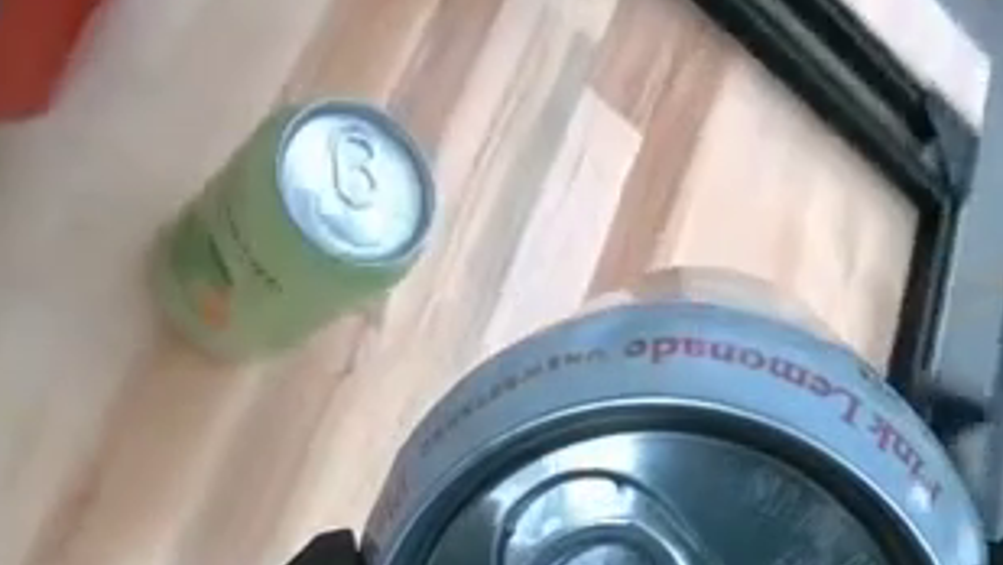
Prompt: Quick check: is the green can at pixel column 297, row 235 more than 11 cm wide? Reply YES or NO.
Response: NO.

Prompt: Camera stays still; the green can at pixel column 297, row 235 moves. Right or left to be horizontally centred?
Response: right

